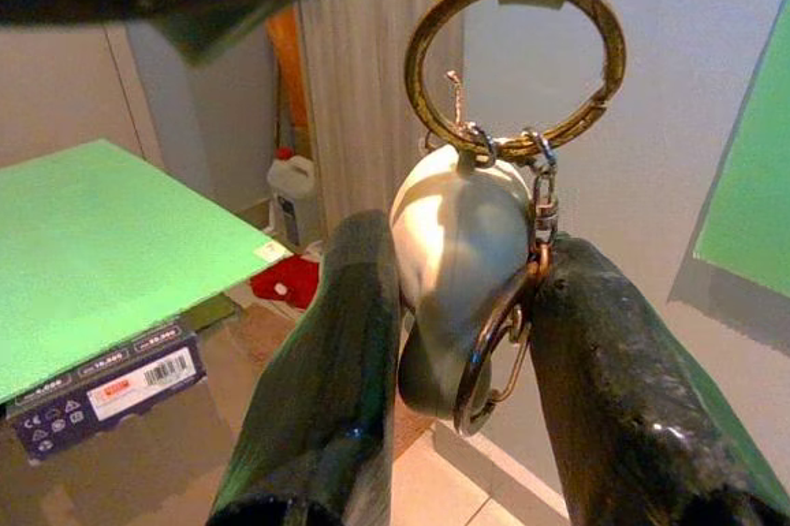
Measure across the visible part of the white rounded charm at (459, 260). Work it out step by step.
Actual span ≈ 3.4 cm
Edge pixels: (459, 156), (459, 379)
Apparent span = 379 − 156 = 223 px
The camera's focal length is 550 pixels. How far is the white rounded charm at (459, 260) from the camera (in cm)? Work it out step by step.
Distance = focal length × actual span ÷ apparent span = 550 × 3.4 ÷ 223 = 8.4 cm
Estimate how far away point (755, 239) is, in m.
0.429
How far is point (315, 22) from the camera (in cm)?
95.4
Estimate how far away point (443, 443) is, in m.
0.874
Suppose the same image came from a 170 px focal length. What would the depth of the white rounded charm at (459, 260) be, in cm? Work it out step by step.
Distance = focal length × actual span ÷ apparent span = 170 × 3.4 ÷ 223 = 2.6 cm
